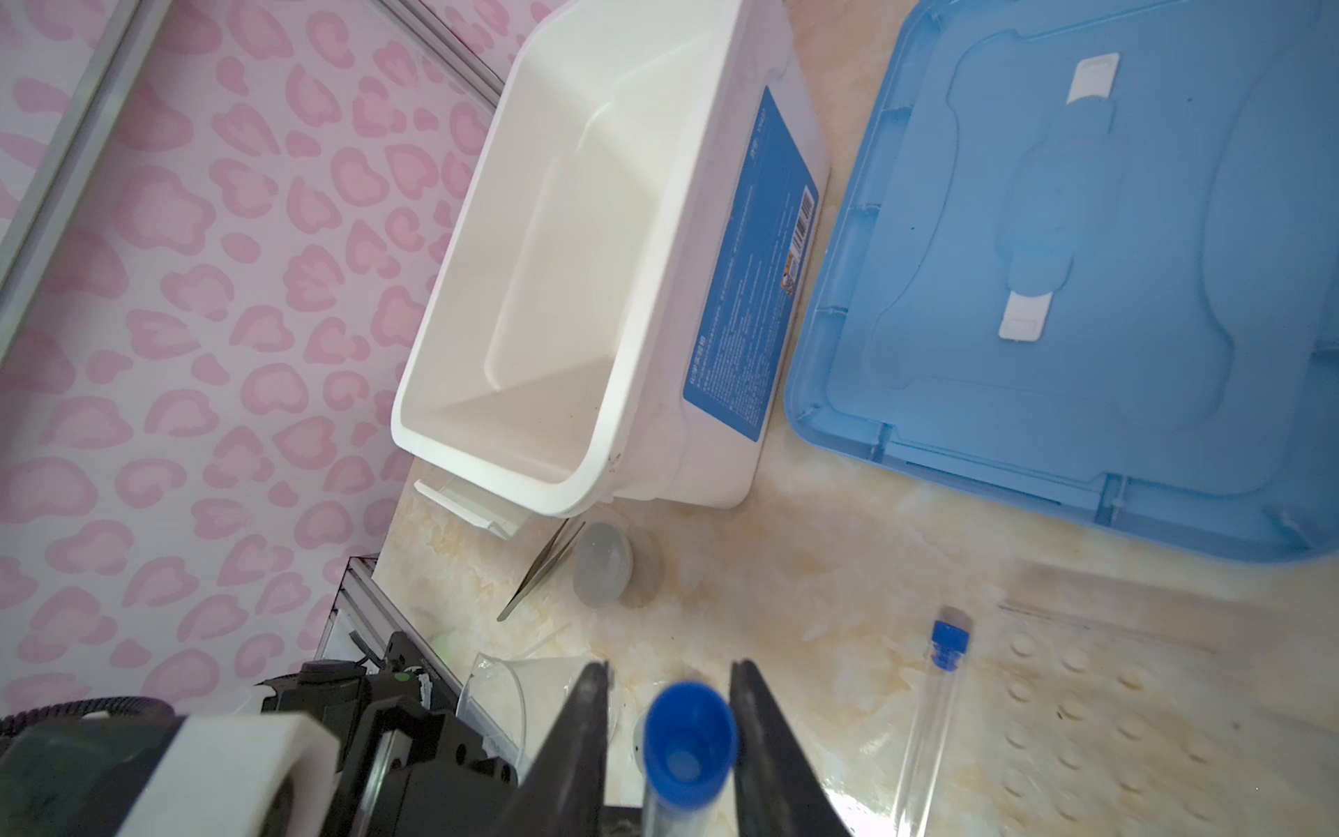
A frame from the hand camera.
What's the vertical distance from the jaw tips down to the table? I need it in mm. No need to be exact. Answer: 221mm
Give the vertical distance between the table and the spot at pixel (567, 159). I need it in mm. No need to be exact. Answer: 111mm
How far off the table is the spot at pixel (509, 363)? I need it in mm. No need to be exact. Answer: 103mm
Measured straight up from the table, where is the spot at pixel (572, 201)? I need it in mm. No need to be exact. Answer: 94mm
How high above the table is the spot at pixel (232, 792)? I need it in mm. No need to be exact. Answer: 271mm
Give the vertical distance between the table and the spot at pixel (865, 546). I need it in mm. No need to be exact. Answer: 0mm
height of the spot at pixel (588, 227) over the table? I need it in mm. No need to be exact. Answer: 72mm
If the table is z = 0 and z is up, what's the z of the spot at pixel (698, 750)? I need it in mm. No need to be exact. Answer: 227mm
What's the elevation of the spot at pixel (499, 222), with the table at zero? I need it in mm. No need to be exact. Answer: 146mm
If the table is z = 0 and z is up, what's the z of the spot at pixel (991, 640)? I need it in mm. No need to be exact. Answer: 0mm
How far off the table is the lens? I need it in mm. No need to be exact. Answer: 304mm
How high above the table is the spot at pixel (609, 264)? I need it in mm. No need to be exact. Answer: 38mm
